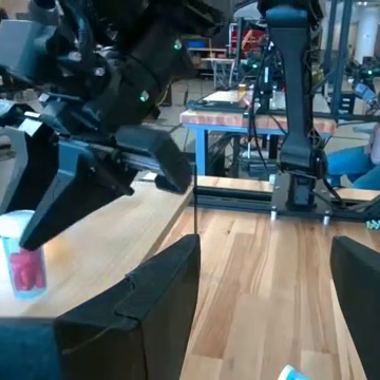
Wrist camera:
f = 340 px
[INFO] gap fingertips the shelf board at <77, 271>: 24.5 centimetres
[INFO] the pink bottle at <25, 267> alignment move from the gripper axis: left 16.5 centimetres; down 7.8 centimetres
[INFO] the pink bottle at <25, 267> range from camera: 24.3 centimetres
